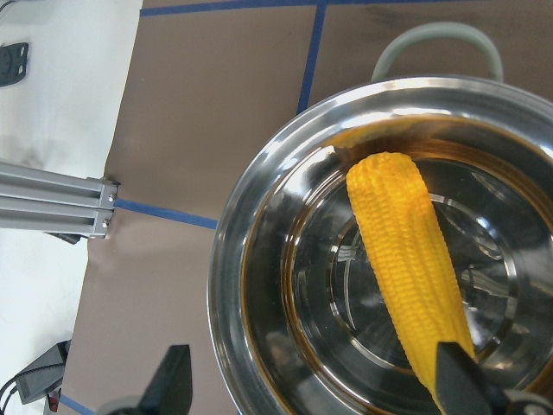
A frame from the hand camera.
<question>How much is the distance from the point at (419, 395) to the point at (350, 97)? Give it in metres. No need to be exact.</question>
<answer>The distance is about 0.21 metres.</answer>
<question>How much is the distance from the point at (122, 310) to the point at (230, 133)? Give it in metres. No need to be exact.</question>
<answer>The distance is about 0.23 metres.</answer>
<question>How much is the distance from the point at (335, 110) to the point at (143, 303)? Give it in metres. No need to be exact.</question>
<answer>The distance is about 0.32 metres.</answer>
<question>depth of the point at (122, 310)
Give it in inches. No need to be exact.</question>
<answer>18 inches.</answer>
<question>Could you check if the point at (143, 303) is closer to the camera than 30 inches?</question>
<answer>yep</answer>
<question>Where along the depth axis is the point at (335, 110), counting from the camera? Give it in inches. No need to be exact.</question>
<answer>Around 10 inches.</answer>
